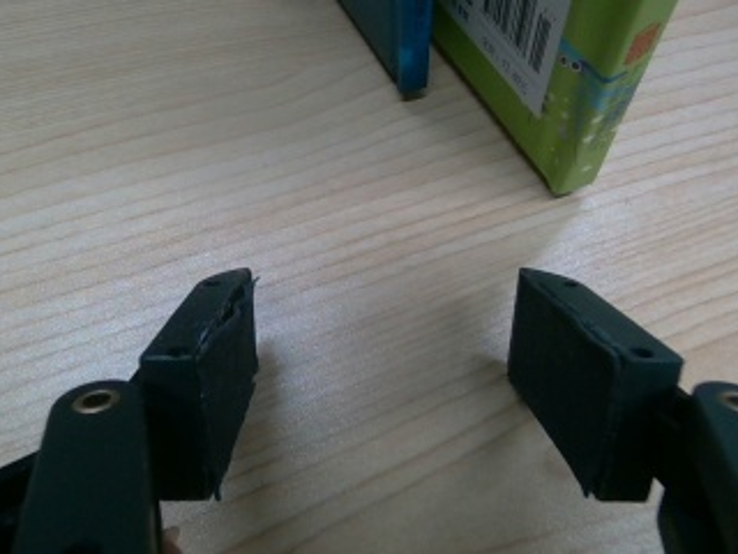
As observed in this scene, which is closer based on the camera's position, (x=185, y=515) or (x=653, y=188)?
(x=185, y=515)

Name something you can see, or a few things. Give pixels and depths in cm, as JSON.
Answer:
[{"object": "blue book", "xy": [388, 40], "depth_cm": 14.4}, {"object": "green book", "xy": [550, 79], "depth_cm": 11.5}]

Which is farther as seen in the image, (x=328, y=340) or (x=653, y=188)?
(x=653, y=188)

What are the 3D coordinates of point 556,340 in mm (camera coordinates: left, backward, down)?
(-28, -76, 9)

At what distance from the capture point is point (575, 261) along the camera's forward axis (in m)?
0.12

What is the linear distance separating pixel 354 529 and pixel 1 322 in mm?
91

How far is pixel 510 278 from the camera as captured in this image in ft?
0.40

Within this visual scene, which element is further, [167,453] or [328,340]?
[328,340]

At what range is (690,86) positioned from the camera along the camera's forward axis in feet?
0.52

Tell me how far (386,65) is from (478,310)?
3.41 inches

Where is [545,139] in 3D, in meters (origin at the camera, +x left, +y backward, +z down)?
(-0.043, -0.127, -0.034)

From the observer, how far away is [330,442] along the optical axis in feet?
0.33

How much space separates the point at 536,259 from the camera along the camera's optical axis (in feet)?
0.41

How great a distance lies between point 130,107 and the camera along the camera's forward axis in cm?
14.6

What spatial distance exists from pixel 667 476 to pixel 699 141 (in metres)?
0.12

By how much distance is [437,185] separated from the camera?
13.5cm

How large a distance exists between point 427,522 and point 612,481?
0.04 meters

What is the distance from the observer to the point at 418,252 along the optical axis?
0.405 ft
